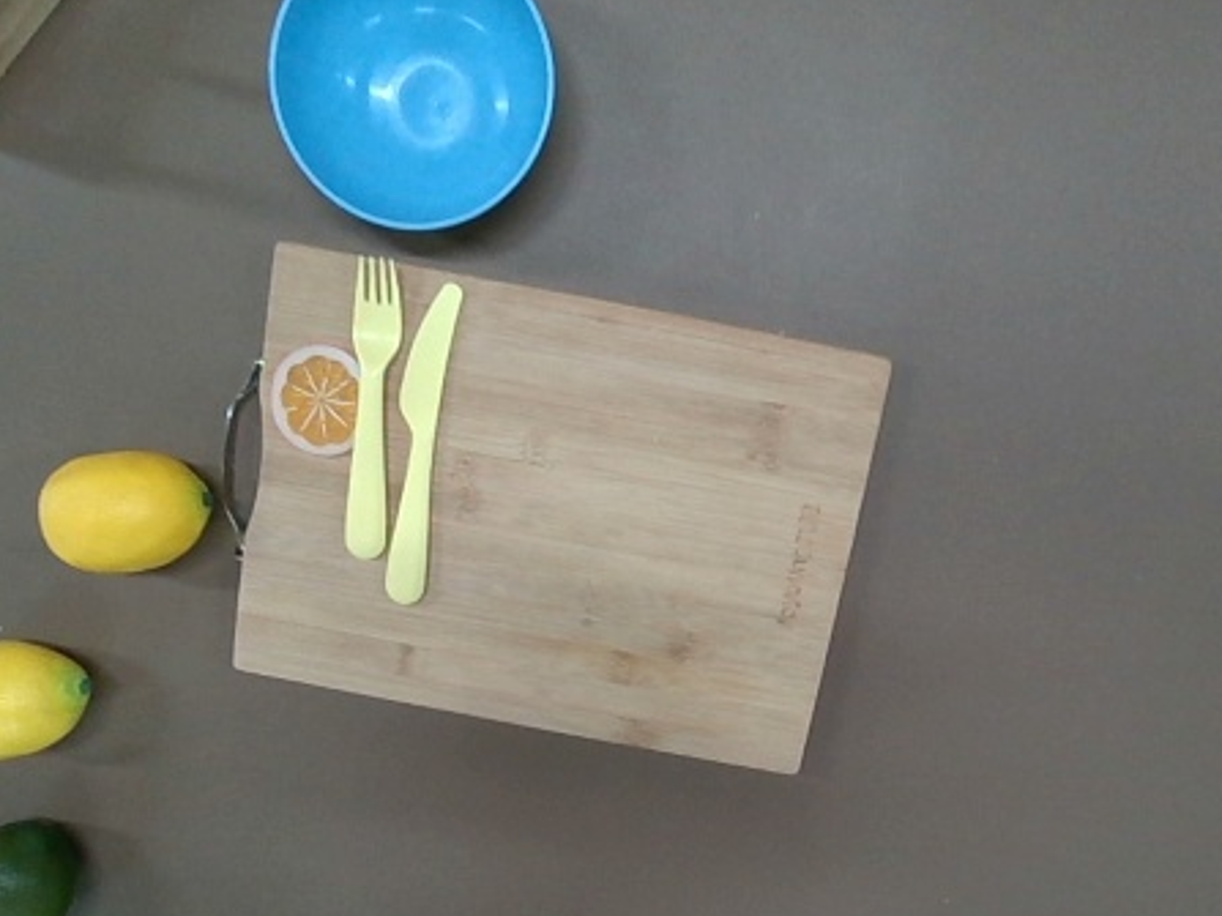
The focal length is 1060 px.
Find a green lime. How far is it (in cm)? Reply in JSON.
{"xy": [15, 873], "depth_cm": 59.5}
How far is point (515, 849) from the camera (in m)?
0.63
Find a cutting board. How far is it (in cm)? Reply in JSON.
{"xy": [646, 477], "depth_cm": 57.2}
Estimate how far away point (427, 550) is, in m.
0.58
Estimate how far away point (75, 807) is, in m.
0.64
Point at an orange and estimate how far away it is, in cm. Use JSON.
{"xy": [313, 395], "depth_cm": 56.3}
